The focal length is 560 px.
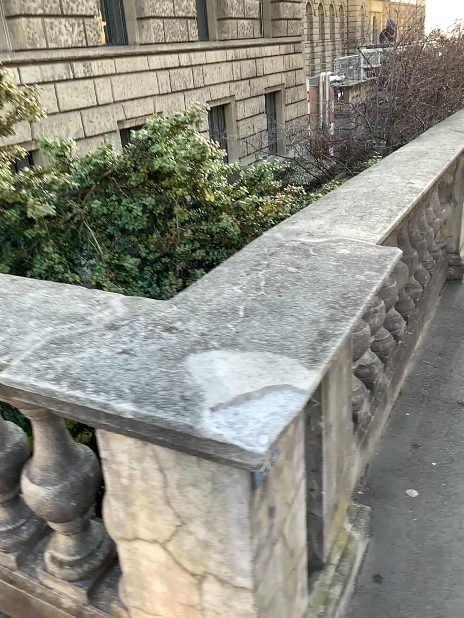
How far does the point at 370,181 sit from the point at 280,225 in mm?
803

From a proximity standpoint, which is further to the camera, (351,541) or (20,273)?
(20,273)

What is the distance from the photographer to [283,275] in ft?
4.35

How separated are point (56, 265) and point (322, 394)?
1698mm

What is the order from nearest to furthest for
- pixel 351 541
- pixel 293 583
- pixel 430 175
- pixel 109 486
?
pixel 109 486 → pixel 293 583 → pixel 351 541 → pixel 430 175

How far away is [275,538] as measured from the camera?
1203mm

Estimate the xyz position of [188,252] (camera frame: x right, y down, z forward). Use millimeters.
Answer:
(-222, -291, 2833)

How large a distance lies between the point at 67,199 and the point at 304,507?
191 centimetres

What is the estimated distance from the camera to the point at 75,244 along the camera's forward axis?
2.80m

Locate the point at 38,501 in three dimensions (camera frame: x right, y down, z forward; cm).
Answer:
(-51, 50, 146)

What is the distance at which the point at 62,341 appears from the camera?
1.08 meters

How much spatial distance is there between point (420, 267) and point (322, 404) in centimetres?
229

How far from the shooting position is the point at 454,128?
3.71 metres

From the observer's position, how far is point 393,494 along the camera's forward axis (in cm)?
216

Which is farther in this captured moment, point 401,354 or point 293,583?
point 401,354

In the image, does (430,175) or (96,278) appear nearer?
(430,175)

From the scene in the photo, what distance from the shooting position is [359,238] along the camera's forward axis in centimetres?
160

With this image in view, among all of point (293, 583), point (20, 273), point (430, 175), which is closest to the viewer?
point (293, 583)

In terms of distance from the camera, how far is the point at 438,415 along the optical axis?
2.61 m

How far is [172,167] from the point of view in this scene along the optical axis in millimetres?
2613

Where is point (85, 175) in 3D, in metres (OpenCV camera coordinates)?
(-0.73, -0.67, 2.78)

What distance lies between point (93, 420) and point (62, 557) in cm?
77

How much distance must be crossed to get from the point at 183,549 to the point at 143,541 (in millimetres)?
112
